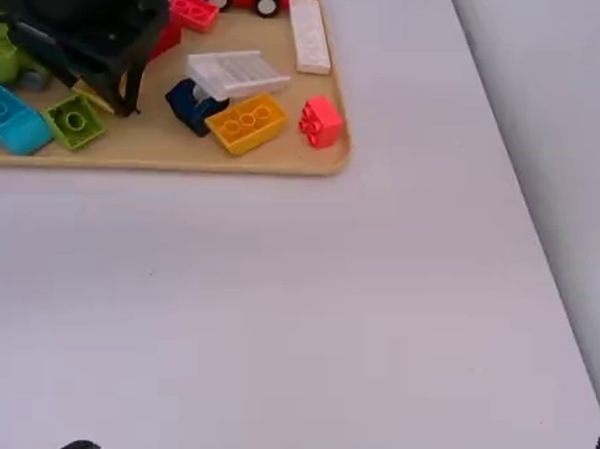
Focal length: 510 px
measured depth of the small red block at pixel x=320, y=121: 438 millimeters
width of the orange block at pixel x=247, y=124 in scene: 40 millimeters
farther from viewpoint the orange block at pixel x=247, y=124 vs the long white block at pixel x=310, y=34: The long white block
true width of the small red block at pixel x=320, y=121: 38 millimeters
